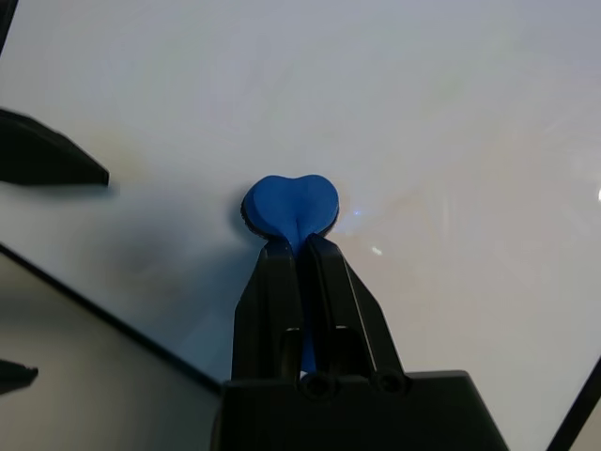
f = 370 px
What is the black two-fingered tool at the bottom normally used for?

Gripping and holding objects

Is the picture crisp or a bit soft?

The picture looks a bit soft and blurry.

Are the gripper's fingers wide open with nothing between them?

No, they are pinching a blue object.

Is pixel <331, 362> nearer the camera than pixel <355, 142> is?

yes

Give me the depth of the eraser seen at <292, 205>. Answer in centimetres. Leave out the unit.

13.8

